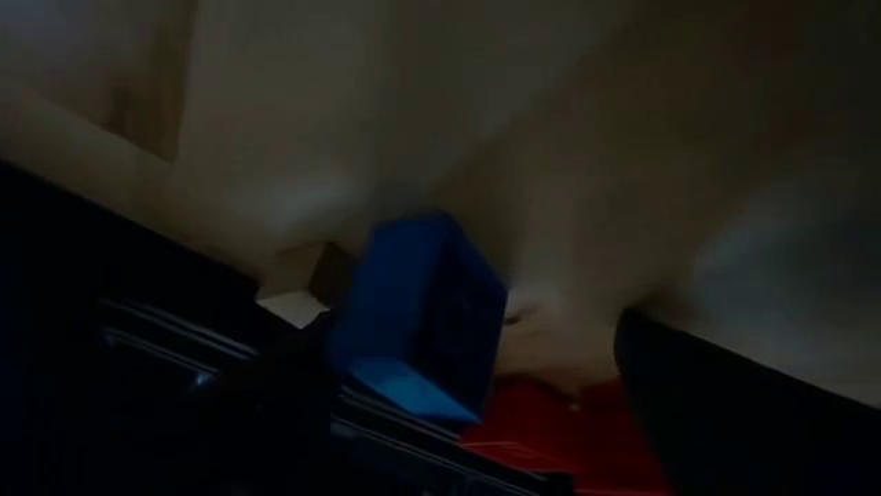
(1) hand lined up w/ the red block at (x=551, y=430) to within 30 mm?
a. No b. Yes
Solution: a. No
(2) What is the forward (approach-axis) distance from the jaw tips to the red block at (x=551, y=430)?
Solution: 1.2 cm
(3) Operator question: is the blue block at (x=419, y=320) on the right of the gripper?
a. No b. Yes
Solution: a. No
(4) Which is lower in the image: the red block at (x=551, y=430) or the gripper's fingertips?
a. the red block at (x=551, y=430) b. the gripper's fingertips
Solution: a. the red block at (x=551, y=430)
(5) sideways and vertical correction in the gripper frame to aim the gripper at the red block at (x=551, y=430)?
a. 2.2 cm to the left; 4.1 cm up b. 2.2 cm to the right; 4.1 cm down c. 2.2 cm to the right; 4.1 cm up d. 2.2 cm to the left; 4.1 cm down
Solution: b. 2.2 cm to the right; 4.1 cm down
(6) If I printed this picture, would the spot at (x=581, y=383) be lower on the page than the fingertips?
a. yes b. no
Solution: a. yes
